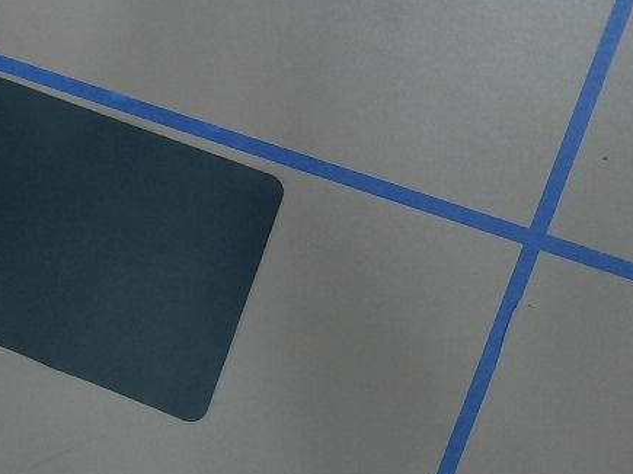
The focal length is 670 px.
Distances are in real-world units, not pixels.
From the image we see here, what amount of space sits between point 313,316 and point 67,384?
16.6 cm

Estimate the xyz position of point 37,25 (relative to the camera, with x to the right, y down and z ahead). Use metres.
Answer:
(-0.176, -0.134, 0.407)

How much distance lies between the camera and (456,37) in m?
0.398

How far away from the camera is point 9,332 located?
0.425 meters

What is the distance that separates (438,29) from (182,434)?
0.295 metres

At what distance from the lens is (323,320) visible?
16.38 inches

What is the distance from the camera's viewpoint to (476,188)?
406 millimetres

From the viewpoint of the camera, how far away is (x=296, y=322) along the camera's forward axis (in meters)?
0.417

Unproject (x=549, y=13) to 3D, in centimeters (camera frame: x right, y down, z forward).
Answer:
(13.4, -12.9, 39.5)

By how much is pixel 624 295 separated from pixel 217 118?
0.263 metres

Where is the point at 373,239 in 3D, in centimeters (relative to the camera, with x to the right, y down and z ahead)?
(3.4, 0.1, 41.1)

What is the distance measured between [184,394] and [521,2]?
1.025 feet

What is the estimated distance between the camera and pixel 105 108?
1.346 feet

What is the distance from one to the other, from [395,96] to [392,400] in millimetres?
184

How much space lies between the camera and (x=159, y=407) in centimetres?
42.5

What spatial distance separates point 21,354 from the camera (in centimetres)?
42.6

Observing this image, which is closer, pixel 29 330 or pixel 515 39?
pixel 515 39

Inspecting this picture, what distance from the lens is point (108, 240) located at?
41.7cm

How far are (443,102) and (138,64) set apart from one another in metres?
0.187
